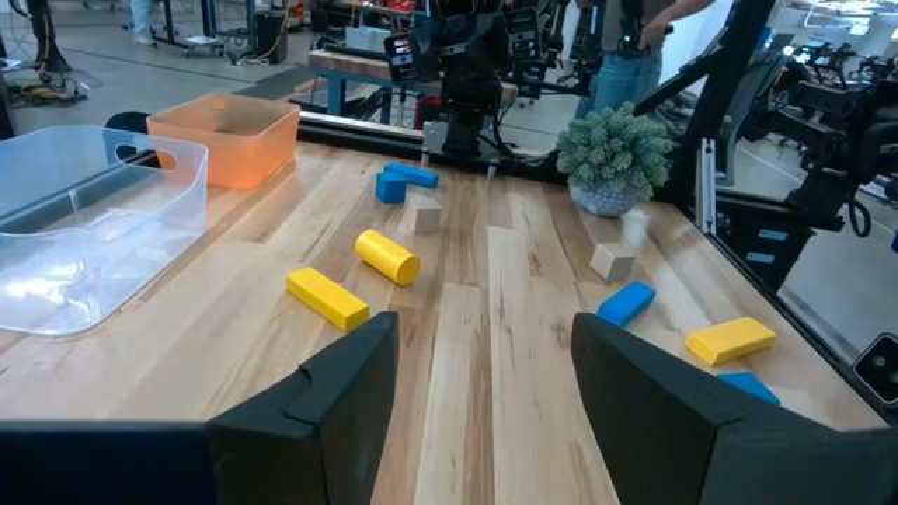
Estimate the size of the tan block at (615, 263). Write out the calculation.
True span ~ 4.2 cm
Edge pixels: (593, 255), (631, 270)
Apparent span = sqrt((631 - 593)**2 + (270 - 255)**2) = 41 px
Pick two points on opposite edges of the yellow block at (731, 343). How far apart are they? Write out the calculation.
True span ~ 3.3 cm
Edge pixels: (725, 322), (735, 356)
Apparent span = sqrt((735 - 725)**2 + (356 - 322)**2) = 35 px
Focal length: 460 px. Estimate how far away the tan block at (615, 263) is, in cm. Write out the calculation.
Distance from the camera = focal length * true span / apparent span = 460 * 4.2 / 41 = 47.1 cm
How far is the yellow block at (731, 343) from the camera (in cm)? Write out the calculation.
Distance from the camera = focal length * true span / apparent span = 460 * 3.3 / 35 = 43.4 cm
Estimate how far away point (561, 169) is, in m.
0.63
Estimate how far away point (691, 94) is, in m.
0.71
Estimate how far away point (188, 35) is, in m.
4.90
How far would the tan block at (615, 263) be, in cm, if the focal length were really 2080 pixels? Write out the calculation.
Distance from the camera = focal length * true span / apparent span = 2080 * 4.2 / 41 = 213.1 cm
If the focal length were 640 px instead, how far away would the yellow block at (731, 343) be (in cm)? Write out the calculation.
Distance from the camera = focal length * true span / apparent span = 640 * 3.3 / 35 = 60.3 cm
